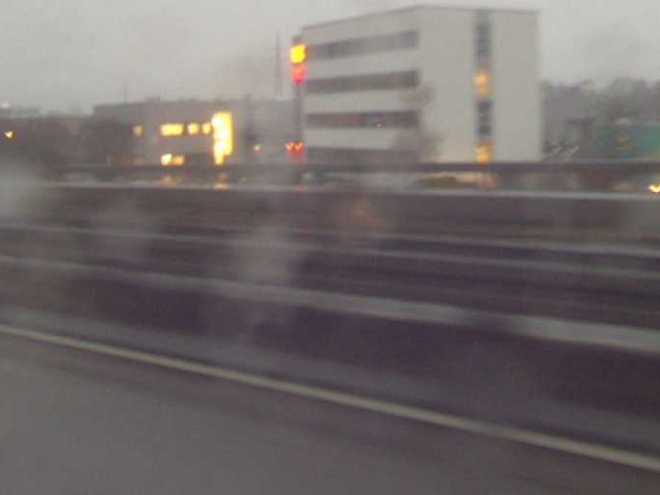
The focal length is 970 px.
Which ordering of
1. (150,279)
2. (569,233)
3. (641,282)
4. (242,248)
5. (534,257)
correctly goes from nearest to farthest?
(641,282)
(569,233)
(534,257)
(242,248)
(150,279)

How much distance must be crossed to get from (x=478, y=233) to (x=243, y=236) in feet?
9.17

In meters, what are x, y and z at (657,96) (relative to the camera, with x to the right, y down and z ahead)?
(1.90, -0.85, 5.60)

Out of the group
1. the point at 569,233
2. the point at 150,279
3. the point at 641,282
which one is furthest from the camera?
the point at 150,279

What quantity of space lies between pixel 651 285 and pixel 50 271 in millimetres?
6801

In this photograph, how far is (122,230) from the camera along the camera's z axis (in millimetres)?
10091

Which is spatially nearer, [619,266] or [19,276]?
[619,266]

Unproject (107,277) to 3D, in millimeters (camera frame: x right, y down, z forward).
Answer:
(-2296, 284, 10116)

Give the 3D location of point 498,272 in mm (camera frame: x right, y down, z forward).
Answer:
(1056, 142, 6162)

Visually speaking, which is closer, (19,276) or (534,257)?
(534,257)

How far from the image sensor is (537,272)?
5950 millimetres

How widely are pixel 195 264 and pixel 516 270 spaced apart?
2942mm

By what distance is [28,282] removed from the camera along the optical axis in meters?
10.4

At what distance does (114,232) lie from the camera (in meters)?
9.92

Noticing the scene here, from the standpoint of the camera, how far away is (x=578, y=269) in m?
6.18

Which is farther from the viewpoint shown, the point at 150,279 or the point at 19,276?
the point at 19,276

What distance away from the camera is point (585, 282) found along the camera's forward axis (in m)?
5.79

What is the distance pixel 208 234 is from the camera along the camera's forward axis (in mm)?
8502

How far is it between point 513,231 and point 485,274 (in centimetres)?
41

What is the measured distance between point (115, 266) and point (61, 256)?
2.70ft

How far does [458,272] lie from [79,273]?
5286mm

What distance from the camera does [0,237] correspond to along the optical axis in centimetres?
998

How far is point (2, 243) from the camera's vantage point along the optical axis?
10086mm
